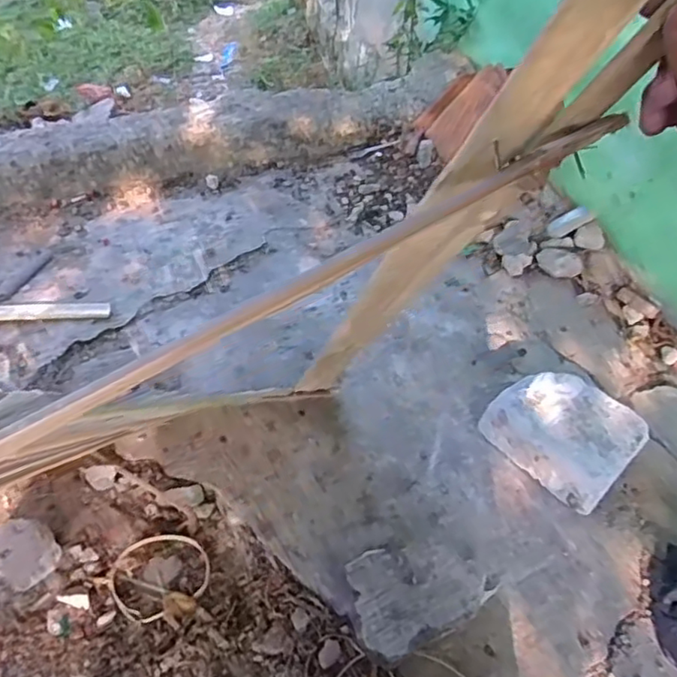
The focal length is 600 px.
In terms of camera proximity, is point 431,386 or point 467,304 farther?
point 467,304

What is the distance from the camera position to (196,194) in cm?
158.8

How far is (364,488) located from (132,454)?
39.5 cm

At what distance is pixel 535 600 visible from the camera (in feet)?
2.963

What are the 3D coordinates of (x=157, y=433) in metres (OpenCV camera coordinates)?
(-0.315, 0.166, 1.046)

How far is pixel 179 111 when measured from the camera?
167.7cm

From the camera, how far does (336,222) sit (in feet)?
5.121

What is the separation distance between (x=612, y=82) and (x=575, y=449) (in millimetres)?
776

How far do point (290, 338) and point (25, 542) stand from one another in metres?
0.603

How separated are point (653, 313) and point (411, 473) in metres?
0.729

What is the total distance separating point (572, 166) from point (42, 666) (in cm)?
149.7

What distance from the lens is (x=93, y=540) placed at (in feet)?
2.988

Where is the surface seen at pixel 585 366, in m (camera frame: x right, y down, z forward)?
(0.518, 0.059, 1.261)

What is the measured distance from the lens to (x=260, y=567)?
0.906 meters

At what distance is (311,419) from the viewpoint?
110.0 centimetres

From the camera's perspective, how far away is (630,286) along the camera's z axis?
1.440m

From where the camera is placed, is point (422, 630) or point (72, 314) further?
point (72, 314)

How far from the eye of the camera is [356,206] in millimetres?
1611

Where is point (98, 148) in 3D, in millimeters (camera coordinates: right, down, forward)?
(-616, -487, 1540)

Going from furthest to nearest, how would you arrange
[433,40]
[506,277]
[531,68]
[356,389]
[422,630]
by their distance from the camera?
[433,40] → [506,277] → [356,389] → [422,630] → [531,68]

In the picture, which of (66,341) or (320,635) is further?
(66,341)

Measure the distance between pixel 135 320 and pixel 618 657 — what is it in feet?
3.395

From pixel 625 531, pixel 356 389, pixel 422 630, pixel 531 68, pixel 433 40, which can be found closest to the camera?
pixel 531 68
